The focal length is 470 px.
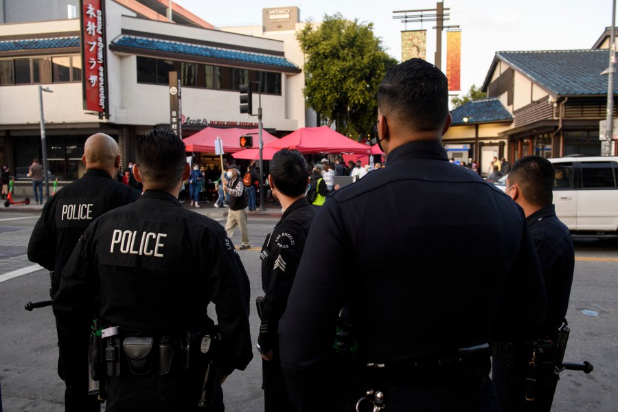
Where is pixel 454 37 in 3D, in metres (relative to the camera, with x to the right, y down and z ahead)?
(5.63, -6.50, 18.23)

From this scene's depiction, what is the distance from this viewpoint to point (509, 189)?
302 cm

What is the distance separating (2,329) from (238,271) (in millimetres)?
4593

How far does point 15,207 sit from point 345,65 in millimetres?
18476

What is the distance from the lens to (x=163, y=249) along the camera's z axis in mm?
2156

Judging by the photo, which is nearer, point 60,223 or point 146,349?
point 146,349

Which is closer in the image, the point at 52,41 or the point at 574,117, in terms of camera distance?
the point at 574,117

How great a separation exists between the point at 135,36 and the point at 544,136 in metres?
19.7

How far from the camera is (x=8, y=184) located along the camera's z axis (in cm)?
2048

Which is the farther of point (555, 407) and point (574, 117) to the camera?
point (574, 117)

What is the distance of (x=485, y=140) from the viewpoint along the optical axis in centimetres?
2770

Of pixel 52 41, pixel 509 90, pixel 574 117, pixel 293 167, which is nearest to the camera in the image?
pixel 293 167

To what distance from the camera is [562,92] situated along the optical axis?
17.9m

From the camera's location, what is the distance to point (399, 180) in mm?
1562

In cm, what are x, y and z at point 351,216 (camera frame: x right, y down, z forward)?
(14, 3, 152)

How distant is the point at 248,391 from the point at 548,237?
266 centimetres

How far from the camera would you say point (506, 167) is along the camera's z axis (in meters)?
19.4

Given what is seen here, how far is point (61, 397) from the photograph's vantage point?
3861 mm

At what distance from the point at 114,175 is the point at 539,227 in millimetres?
2946

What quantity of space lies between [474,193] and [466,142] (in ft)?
93.4

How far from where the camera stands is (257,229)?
1311 cm

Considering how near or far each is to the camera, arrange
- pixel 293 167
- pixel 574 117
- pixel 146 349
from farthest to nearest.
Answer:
pixel 574 117
pixel 293 167
pixel 146 349

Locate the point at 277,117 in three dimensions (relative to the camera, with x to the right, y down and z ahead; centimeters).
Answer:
(-186, -513, 2752)
